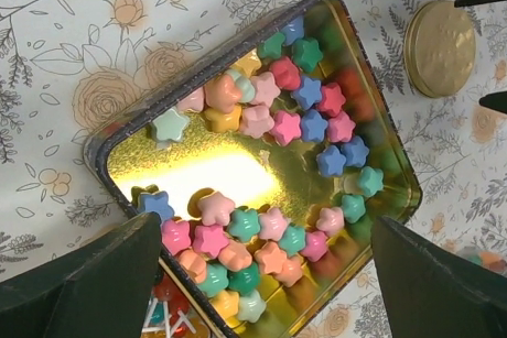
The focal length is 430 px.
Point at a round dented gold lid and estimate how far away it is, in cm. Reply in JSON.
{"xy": [442, 46], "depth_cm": 37.0}
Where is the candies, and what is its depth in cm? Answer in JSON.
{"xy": [286, 127], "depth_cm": 28.8}
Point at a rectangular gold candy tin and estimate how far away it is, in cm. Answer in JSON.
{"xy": [205, 174], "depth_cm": 28.1}
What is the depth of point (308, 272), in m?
0.32
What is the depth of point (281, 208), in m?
0.32
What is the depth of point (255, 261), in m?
0.30
